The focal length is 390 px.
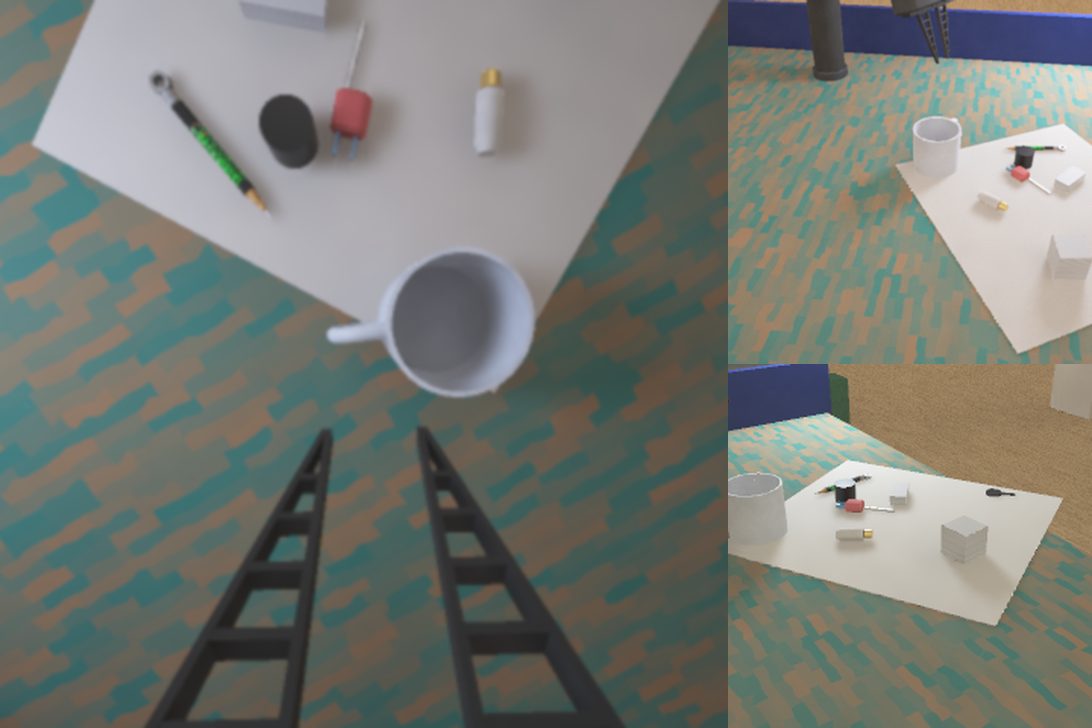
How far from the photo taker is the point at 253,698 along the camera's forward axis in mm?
347

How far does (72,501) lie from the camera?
1.049 ft

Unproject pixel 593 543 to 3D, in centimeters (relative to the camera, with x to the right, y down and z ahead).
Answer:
(19.6, 15.2, 33.4)

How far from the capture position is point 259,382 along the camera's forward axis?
1.015 feet

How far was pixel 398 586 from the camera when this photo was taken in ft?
1.10

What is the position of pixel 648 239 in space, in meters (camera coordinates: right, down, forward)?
(0.222, -0.096, 0.299)

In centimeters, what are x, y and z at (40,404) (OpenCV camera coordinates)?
(-24.7, 3.1, 30.9)

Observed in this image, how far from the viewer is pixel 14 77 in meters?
0.28

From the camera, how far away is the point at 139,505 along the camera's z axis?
0.32m

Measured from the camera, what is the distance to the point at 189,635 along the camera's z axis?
338 millimetres

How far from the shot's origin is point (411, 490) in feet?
1.06

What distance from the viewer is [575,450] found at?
0.32m
